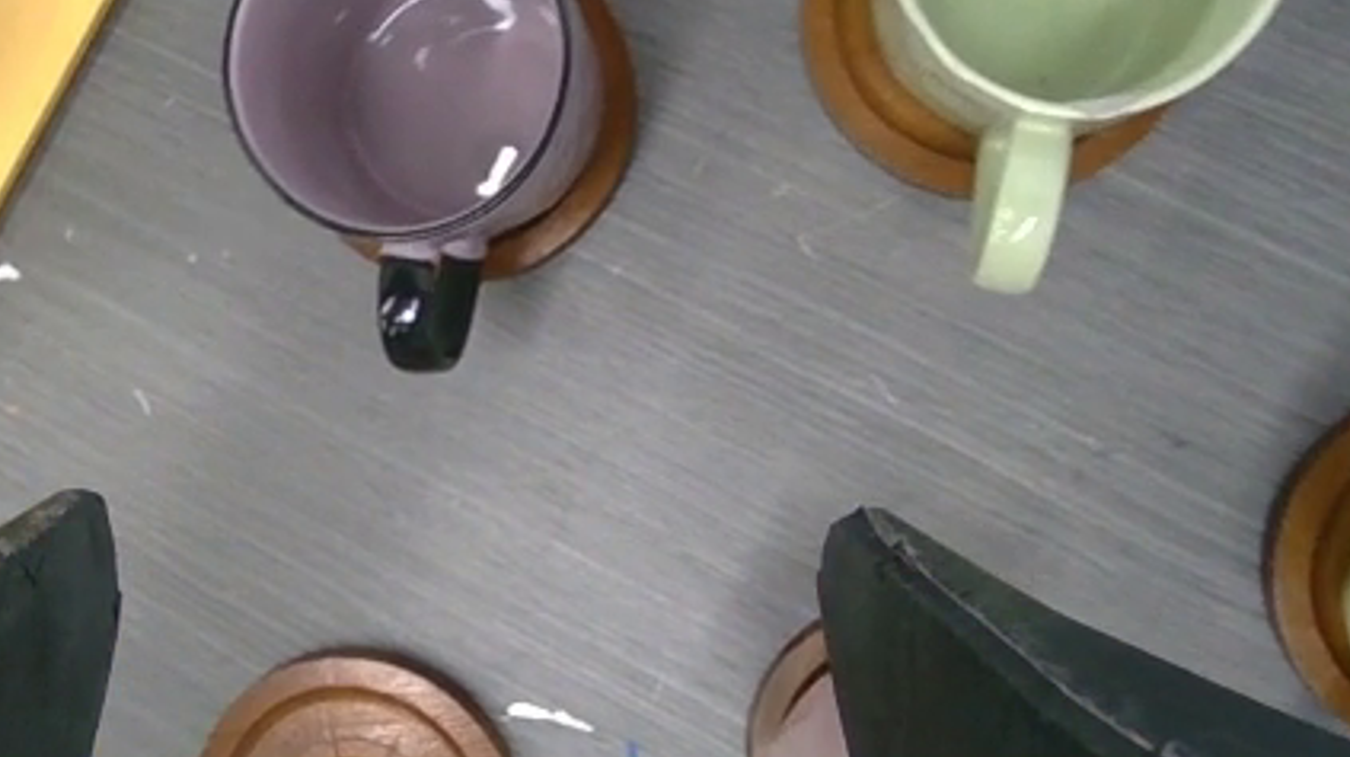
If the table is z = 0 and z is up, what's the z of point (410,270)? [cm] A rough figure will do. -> It's 9 centimeters up.
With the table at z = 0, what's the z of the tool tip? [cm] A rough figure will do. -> I'd estimate 28 centimeters.
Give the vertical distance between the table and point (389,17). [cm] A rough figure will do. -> Its height is 2 centimeters.
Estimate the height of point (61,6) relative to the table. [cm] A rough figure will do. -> Its height is 0 centimeters.
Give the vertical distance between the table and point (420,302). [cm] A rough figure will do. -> Its height is 9 centimeters.
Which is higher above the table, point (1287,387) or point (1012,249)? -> It's point (1012,249).
